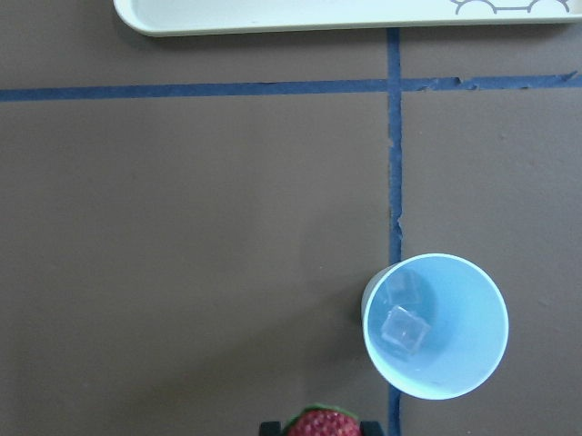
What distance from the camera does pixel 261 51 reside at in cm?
32.4

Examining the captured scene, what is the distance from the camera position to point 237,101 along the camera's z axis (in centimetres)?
32.3

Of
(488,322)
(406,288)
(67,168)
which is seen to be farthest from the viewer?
(67,168)

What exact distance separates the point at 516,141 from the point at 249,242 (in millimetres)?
212

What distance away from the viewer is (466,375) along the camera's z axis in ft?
0.771

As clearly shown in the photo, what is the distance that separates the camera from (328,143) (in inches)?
12.51

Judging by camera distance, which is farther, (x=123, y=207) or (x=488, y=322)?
(x=123, y=207)

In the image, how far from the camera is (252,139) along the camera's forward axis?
320 mm

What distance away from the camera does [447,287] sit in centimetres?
28.6

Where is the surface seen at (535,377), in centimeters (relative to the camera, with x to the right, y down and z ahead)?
(17.4, 11.2, 30.1)

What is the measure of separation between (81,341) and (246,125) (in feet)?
0.669

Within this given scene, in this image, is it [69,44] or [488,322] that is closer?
[488,322]

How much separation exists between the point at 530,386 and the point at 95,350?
318 millimetres

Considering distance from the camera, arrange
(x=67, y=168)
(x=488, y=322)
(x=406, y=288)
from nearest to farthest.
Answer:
(x=488, y=322) < (x=406, y=288) < (x=67, y=168)

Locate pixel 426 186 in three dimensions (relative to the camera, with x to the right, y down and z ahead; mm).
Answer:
(100, -25, 313)

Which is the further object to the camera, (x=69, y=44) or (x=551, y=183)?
(x=69, y=44)

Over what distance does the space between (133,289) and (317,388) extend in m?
0.155

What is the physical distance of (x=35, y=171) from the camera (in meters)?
0.324

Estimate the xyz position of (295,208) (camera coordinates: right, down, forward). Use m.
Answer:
(0.003, -0.009, 0.316)

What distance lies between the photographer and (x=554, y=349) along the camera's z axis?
302 mm

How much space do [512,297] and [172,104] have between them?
11.45 inches

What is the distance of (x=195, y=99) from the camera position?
1.063ft

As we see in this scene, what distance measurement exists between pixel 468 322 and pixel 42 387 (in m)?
0.306
